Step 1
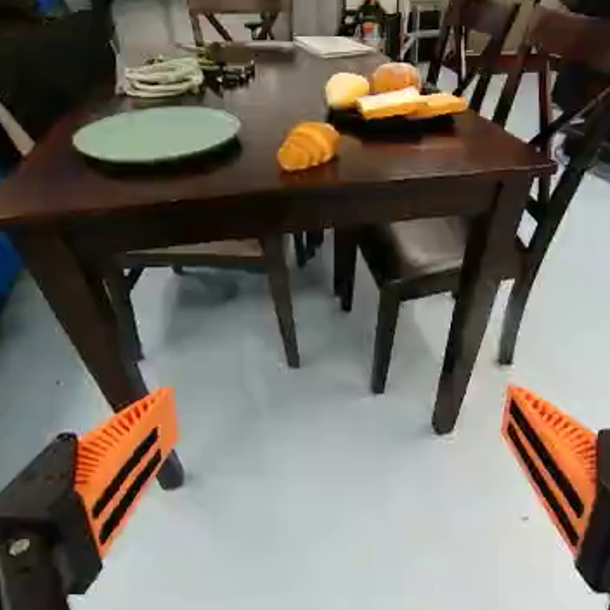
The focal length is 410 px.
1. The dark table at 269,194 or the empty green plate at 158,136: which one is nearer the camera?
The dark table
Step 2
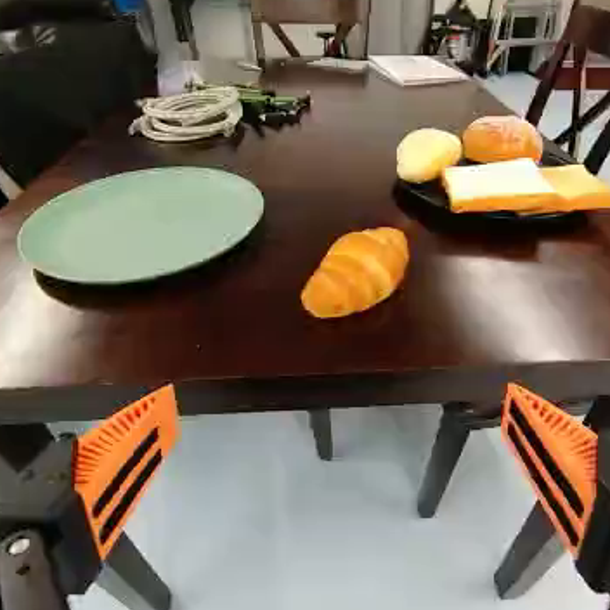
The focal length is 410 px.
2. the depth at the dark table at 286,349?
Approximately 32.5cm
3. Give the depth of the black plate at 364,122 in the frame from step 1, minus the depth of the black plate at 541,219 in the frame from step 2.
29.2cm
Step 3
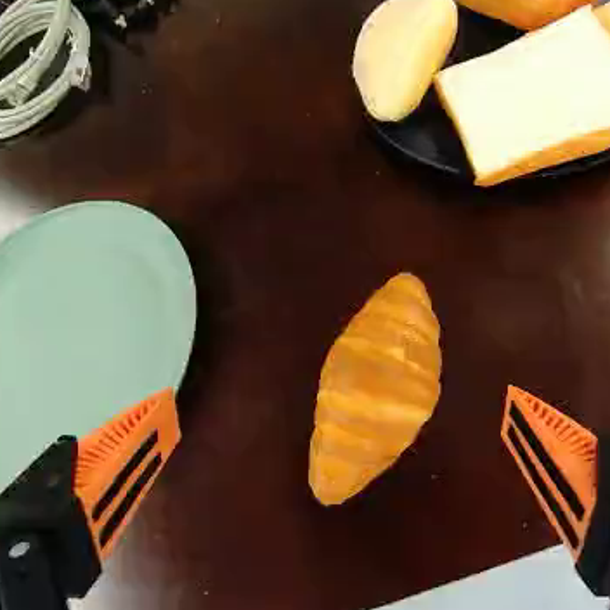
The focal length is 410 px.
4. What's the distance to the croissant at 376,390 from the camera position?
Approximately 22.0cm
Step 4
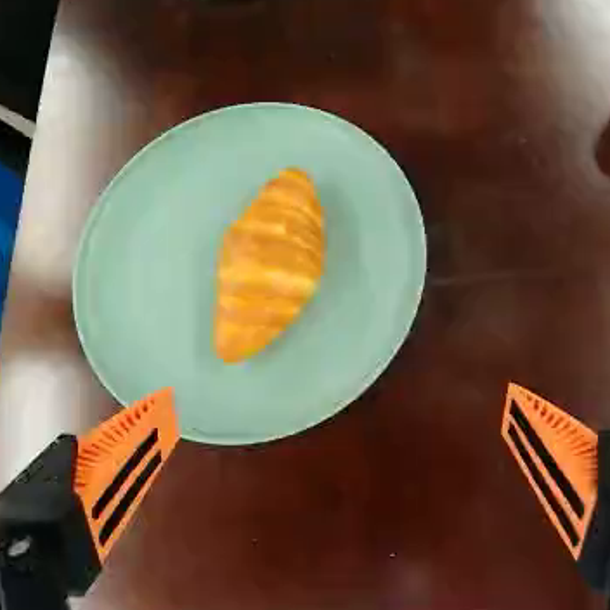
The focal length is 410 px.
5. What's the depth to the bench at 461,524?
Approximately 24.9cm
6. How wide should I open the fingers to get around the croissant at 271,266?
Approximately 6.7cm
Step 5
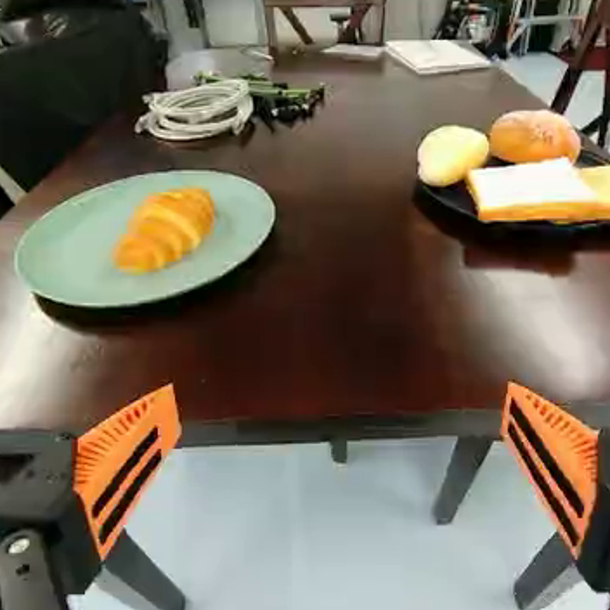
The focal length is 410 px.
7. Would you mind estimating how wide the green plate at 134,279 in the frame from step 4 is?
Approximately 25.7cm
